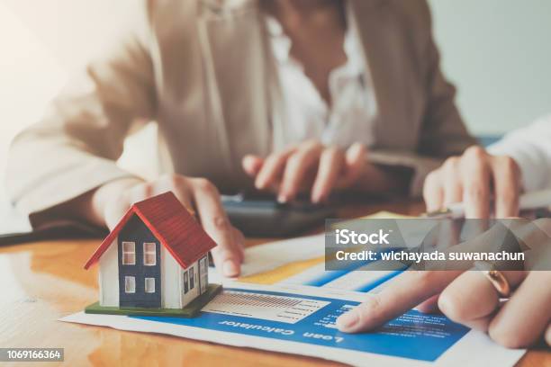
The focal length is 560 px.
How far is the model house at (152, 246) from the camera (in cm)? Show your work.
Endpoints: (84, 265), (208, 265)
True size ≈ 8.7 cm
Apparent size = 208 - 84 = 124 px
Depth = focal length × true size / apparent size = 560 × 8.7 / 124 = 39.3 cm
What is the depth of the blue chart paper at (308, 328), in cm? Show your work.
Endpoints: (134, 317), (433, 361)
True size ≈ 19.2 cm
Apparent size = √((433 - 134)² + (361 - 317)²) = 302 px
Depth = focal length × true size / apparent size = 560 × 19.2 / 302 = 35.6 cm
